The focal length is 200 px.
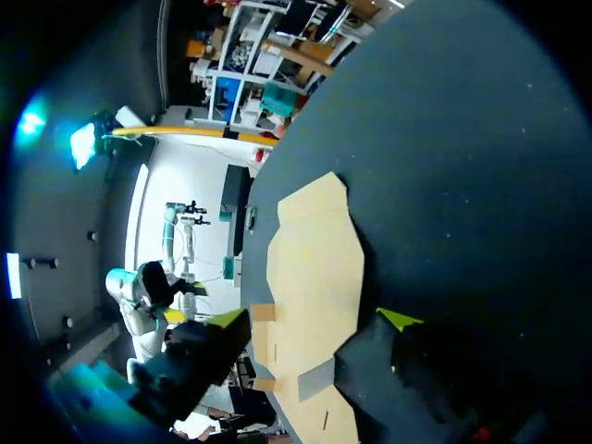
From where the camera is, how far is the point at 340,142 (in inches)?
7.66

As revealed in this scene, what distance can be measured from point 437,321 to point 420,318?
0.013m

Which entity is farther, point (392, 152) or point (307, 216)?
point (307, 216)

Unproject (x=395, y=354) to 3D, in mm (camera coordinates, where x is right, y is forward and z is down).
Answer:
(40, 72, 55)

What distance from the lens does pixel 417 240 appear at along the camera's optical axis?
0.106m

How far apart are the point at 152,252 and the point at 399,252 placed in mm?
3511

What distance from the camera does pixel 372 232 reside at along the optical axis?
14.4 cm

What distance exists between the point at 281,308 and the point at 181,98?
405.0 centimetres

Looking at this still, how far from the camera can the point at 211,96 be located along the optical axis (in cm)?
206.6

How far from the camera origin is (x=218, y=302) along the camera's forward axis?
110.35 inches

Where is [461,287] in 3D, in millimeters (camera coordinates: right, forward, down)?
(79, 76, 26)

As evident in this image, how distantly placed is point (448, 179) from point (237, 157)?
12.904 feet

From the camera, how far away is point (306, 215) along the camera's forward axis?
0.825 ft

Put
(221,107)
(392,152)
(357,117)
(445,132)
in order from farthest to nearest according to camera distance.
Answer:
(221,107) > (357,117) > (392,152) > (445,132)

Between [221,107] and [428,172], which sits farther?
[221,107]

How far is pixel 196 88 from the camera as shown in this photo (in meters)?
2.149

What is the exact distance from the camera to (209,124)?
2.730m

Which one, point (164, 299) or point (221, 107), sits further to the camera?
point (221, 107)

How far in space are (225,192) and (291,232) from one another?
4.053 feet

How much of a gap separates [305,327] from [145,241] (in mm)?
3466

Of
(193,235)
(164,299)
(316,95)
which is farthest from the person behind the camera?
(193,235)

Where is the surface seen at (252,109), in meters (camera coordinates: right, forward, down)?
(-0.855, 2.388, -1.939)

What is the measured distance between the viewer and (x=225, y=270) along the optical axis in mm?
2665
